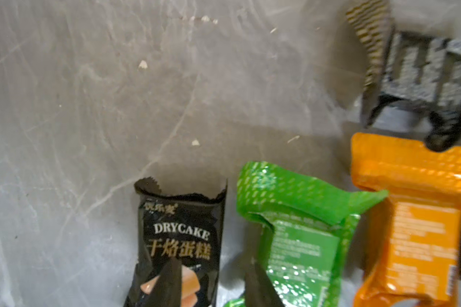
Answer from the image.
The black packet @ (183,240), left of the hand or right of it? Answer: Left.
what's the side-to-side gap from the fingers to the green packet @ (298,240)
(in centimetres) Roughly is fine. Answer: Right by 4 centimetres.
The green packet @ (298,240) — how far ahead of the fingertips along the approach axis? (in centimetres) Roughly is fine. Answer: 2 centimetres.
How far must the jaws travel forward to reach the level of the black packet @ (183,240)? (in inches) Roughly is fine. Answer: 1 inch.
